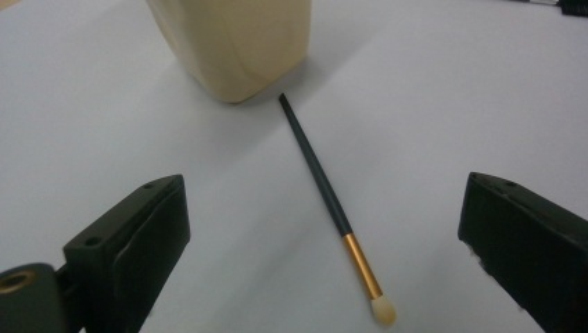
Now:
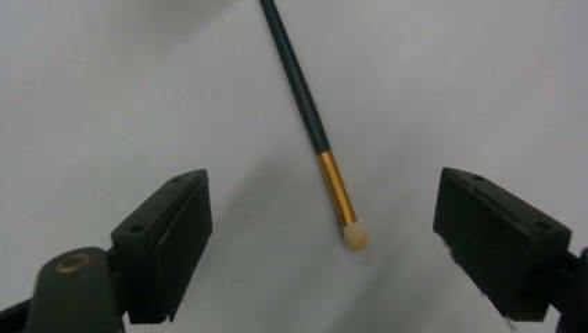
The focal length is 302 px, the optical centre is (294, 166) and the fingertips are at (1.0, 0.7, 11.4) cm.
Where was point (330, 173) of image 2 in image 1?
[353, 251]
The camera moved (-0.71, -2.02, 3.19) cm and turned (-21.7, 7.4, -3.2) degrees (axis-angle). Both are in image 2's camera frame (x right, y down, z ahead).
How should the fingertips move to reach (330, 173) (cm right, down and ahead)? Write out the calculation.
Match in image 1: (353, 251)
Lens distortion: small
Without the rotation = (353, 251) rotated by (21.7, -7.4, 3.2) degrees = (310, 136)
Disparity in y = 136 - 173 = -37 px
Pixels from centre = 136 - 166 = -30 px
Depth = (focal length * move down - pixels from centre * move ahead) / disparity = (302 * (-2.02) - (-30) * 3.19) / (-37) = (-610.04 - (-95.7)) / (-37) = -514.34 / (-37) = 13.9 cm
Right of the camera = (x - centre x) * depth / focal length = (330 - 294) * 13.9 / 302 = 1.7 cm
Down from the camera = (y - centre y) * depth / focal length = (173 - 166) * 13.9 / 302 = 0.3 cm
Offset = (right, down, depth) - fingertips = (1.7, 0.3, 13.9) - (1.0, 0.7, 11.4) = (0.7, -0.4, 2.5) cm
Is that point where the fingertips would close? no
